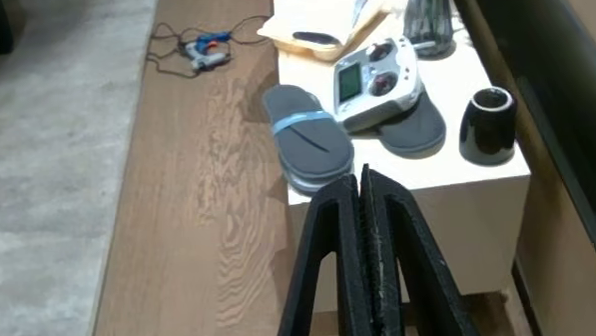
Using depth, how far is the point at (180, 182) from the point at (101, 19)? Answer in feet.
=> Approximately 3.1 ft.
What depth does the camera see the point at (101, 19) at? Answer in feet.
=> Approximately 7.6 ft.
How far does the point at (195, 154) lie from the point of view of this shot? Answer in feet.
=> Approximately 5.7 ft.
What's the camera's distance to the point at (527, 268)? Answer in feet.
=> Approximately 4.0 ft.
